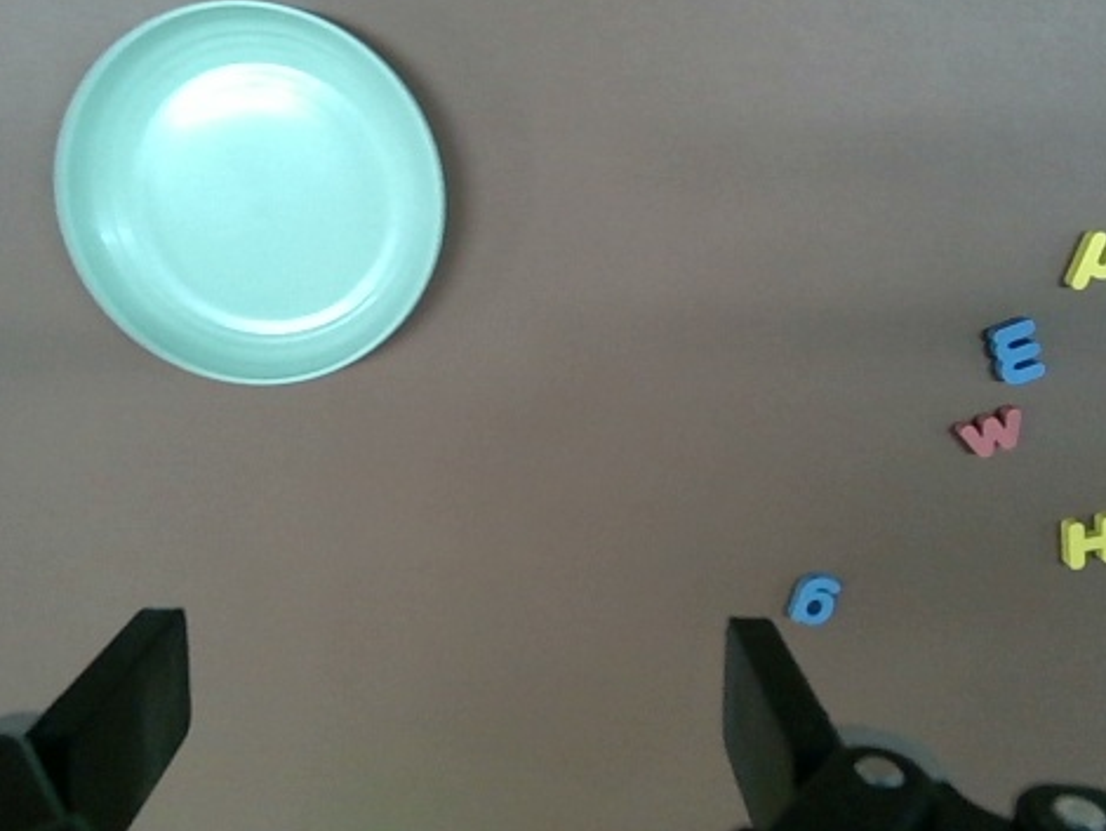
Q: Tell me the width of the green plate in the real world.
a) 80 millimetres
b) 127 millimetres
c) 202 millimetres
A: c
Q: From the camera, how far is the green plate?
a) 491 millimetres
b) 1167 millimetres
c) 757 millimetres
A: a
